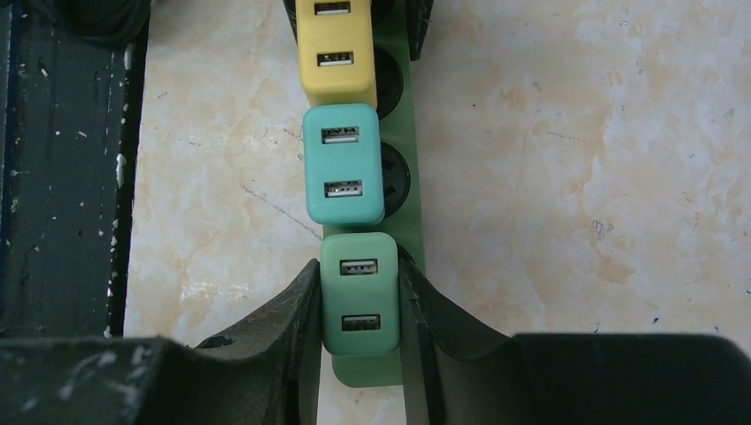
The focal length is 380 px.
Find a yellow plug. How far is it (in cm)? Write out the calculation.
Pixel: (335, 31)
Opposite edges: (298, 56), (372, 52)
Apparent size = sqrt((372 - 298)**2 + (56 - 52)**2) = 74 px
Real size ~ 2.5 cm
Distance from the camera = focal length * real size / apparent size = 380 * 2.5 / 74 = 12.8 cm
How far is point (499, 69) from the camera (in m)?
0.212
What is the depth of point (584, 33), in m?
0.211
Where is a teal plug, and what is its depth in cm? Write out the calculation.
Pixel: (340, 126)
Opposite edges: (339, 104), (346, 225)
Apparent size = sqrt((346 - 339)**2 + (225 - 104)**2) = 121 px
Real size ~ 4.0 cm
Distance from the camera = focal length * real size / apparent size = 380 * 4.0 / 121 = 12.6 cm
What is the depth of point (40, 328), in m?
0.217
